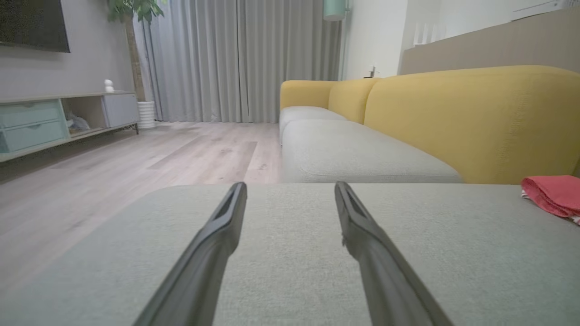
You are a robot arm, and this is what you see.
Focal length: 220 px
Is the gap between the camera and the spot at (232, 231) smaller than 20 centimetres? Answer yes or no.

yes

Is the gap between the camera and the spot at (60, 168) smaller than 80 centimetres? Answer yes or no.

no

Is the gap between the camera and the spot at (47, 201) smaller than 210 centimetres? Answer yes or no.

yes

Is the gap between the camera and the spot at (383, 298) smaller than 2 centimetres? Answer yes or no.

no

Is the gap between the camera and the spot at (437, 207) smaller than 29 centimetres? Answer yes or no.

no

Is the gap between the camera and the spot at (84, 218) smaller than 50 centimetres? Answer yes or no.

no

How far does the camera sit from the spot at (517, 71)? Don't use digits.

sixty-one centimetres

